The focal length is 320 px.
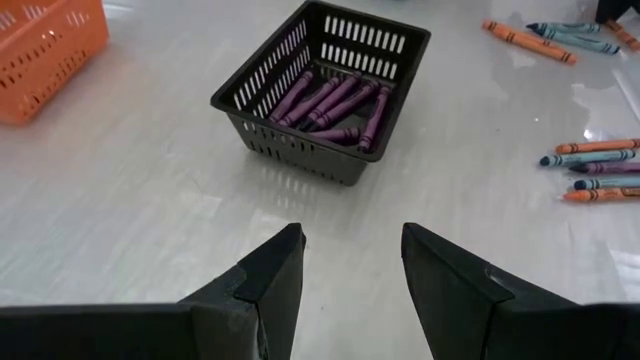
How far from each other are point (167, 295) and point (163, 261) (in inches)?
0.86

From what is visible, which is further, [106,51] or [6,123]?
[106,51]

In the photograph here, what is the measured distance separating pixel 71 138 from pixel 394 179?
25.2 centimetres

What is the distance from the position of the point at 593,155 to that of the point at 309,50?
10.32 inches

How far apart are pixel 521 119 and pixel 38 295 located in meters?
0.38

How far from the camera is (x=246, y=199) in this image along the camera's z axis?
0.23 metres

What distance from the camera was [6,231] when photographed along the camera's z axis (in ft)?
0.66

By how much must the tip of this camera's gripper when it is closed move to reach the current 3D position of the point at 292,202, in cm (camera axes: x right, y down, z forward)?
(-3.2, -0.4, 11.9)

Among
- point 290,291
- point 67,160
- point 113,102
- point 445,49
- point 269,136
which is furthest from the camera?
point 445,49

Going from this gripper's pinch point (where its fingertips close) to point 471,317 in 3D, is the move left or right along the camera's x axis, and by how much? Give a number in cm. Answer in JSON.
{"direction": "right", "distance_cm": 2.0}

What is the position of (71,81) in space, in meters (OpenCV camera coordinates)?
(-0.226, -0.090, 0.287)

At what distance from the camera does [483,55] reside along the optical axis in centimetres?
35.3

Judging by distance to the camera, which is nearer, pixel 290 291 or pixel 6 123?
pixel 290 291

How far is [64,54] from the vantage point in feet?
0.87

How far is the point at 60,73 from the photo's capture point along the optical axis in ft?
0.88

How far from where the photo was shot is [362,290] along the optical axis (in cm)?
19.5

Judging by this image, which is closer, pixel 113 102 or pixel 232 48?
pixel 113 102

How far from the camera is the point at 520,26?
0.40 m

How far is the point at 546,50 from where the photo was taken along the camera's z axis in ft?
1.17

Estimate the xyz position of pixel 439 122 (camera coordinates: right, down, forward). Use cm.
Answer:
(10.3, -5.3, 28.7)

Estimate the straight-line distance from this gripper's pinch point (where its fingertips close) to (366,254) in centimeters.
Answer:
10.5

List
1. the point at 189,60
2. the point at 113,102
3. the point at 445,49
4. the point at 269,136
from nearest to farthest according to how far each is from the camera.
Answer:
the point at 269,136 < the point at 113,102 < the point at 189,60 < the point at 445,49

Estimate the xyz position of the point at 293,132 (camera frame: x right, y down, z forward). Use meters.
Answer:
(-0.018, -0.030, 0.196)

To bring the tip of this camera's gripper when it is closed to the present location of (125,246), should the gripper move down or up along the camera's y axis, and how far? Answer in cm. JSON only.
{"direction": "down", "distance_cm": 2.1}

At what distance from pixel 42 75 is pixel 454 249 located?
31.9cm

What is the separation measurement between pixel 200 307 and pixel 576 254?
261 millimetres

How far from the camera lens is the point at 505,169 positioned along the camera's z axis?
10.19 inches
